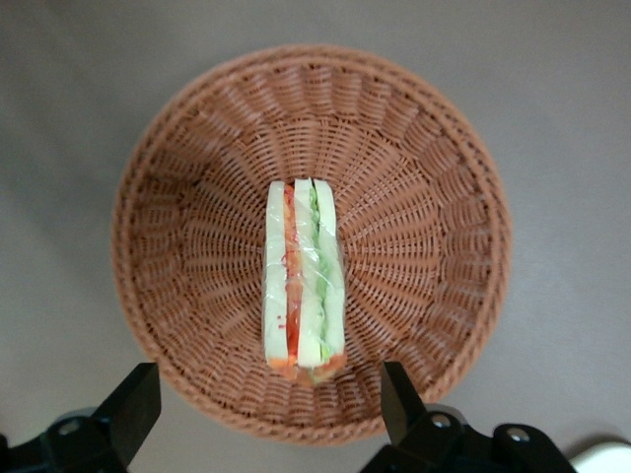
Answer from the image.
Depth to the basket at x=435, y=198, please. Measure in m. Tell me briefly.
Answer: Looking through the camera, the basket at x=435, y=198 is about 0.303m away.
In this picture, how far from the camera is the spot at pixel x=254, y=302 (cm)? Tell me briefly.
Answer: The spot at pixel x=254, y=302 is at a depth of 31.9cm.
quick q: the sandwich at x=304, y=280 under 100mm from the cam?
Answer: No.
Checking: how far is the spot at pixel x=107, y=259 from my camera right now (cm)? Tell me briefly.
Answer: Relative to the camera, the spot at pixel x=107, y=259 sits at a depth of 34.7cm.
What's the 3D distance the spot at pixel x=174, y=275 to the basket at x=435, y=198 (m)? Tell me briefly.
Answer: Measured point to point, the spot at pixel x=174, y=275 and the basket at x=435, y=198 are 0.224m apart.
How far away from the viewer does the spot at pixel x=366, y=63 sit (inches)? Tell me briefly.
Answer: Seen from the camera, the spot at pixel x=366, y=63 lies at a depth of 10.3in.
